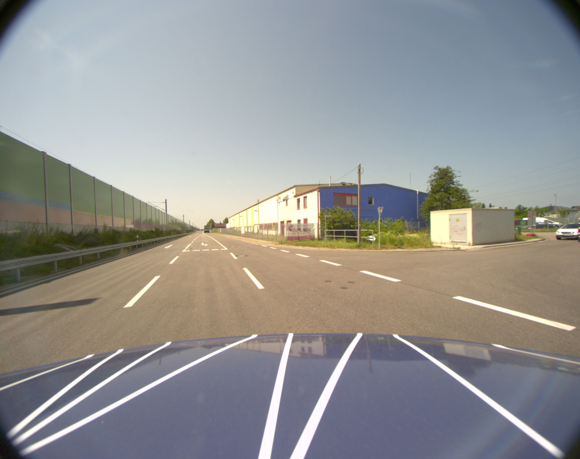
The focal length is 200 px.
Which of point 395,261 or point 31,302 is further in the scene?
point 395,261

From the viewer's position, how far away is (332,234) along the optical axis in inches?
917

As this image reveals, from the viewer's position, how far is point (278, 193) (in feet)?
126

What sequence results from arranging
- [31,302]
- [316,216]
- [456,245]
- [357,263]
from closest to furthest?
[31,302]
[357,263]
[456,245]
[316,216]

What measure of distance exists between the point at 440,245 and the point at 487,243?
3121 mm

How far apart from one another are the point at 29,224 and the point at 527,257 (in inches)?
1129

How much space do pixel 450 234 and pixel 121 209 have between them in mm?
35105

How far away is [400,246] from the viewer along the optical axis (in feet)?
53.2

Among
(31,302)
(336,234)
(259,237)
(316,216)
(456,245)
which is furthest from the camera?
(259,237)

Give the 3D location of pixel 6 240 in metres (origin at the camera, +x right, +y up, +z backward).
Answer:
(-13.83, -0.44, -9.89)

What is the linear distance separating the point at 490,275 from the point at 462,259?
4.80 metres

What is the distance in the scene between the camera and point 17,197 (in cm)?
1110

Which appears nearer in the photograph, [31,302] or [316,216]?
[31,302]

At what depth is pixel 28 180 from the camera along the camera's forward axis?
11819 millimetres

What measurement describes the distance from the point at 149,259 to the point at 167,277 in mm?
6772

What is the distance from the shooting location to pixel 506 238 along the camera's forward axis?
1763 cm

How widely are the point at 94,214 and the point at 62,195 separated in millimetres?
4639

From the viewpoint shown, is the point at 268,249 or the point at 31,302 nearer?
the point at 31,302

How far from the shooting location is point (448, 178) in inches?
1098

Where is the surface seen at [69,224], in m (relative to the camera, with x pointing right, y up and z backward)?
(-16.63, 0.52, -15.28)

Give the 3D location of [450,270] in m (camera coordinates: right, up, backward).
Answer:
(6.54, -1.57, -8.37)

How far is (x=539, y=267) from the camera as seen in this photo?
29.3 feet

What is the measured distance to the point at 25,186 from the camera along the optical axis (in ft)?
38.1
